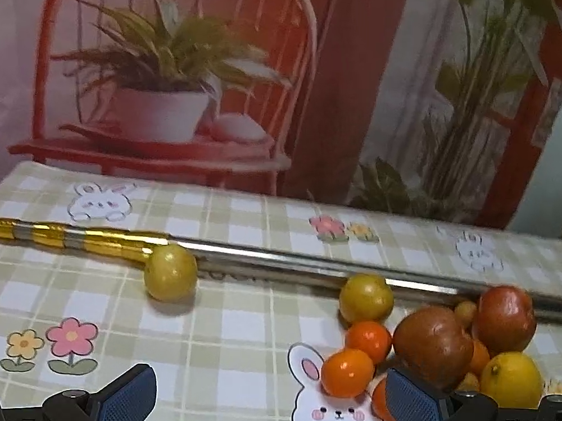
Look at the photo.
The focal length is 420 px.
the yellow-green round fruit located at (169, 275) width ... 4.4 centimeters.
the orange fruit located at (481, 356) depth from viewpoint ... 32.1 centimeters.
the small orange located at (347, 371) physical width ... 3.9 centimeters.
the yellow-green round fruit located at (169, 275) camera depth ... 33.0 centimeters.
